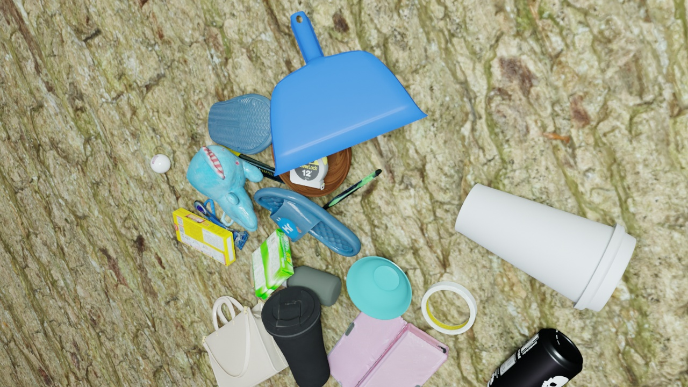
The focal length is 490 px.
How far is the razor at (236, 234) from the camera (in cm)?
100.8
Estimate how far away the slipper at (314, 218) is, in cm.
87.0
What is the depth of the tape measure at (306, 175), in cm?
81.4
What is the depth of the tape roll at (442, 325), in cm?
85.8
